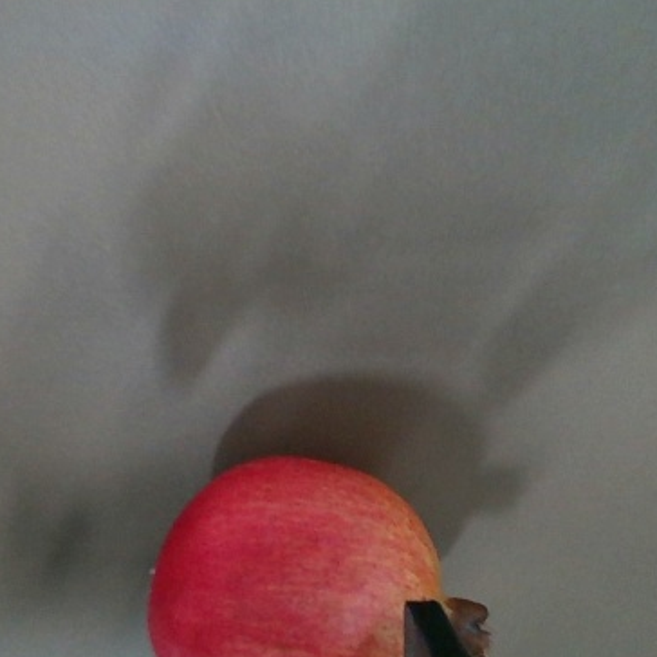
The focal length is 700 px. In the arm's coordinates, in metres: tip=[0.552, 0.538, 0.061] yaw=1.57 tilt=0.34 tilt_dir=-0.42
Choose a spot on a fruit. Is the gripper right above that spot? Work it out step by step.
Fruit: pixel (293, 605)
Spot straight below the gripper: (200, 616)
Gap right in the image ≈ 0.022 m
Gap up in the image ≈ 0.006 m
Image right, in the arm's axes = (cos(yaw), sin(yaw)) = (cos(1.57), sin(1.57)) = (0.001, 1.000)
Image up, in the arm's axes = (-sin(yaw), cos(yaw)) = (-1.000, 0.001)
Move = gap right * image right + gap up * image up = 0.022 * (0.001, 1.000) + 0.006 * (-1.000, 0.001) = (-0.006, 0.022) m
Goal = tip + move = (0.552, 0.538) + (-0.006, 0.022) = (0.546, 0.560) m
Length of the move = sqrt((-0.006)^2 + 0.022^2) = 0.023 m
Lined up (within 0.02 m)? 0.023 >= 0.02, so no
